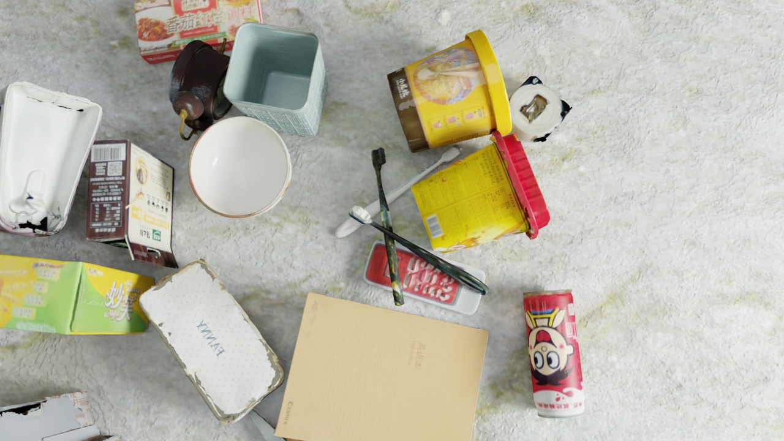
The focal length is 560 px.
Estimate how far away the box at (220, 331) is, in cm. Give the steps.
Edge pixels: (168, 275), (258, 403)
Physical span: about 17.1 cm
Span in pixels = sqrt((258 - 168)^2 + (403 - 275)^2) = 156 px
Depth = focal length * physical span / span in pixels = 560 * 17.1 / 156 = 61.4 cm
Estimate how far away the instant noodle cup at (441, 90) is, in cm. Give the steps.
Edge pixels: (397, 115), (504, 79)
Physical span: about 12.6 cm
Span in pixels = sqrt((504 - 397)^2 + (115 - 79)^2) = 113 px
Depth = focal length * physical span / span in pixels = 560 * 12.6 / 113 = 62.4 cm
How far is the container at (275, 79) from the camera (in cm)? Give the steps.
Edge pixels: (294, 29), (275, 130)
Physical span: about 11.6 cm
Span in pixels = sqrt((294 - 275)^2 + (130 - 29)^2) = 103 px
Depth = focal length * physical span / span in pixels = 560 * 11.6 / 103 = 63.1 cm
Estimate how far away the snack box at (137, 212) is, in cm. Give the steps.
Edge pixels: (131, 142), (132, 260)
Physical span: about 12.9 cm
Span in pixels = sqrt((132 - 131)^2 + (260 - 142)^2) = 118 px
Depth = focal length * physical span / span in pixels = 560 * 12.9 / 118 = 61.2 cm
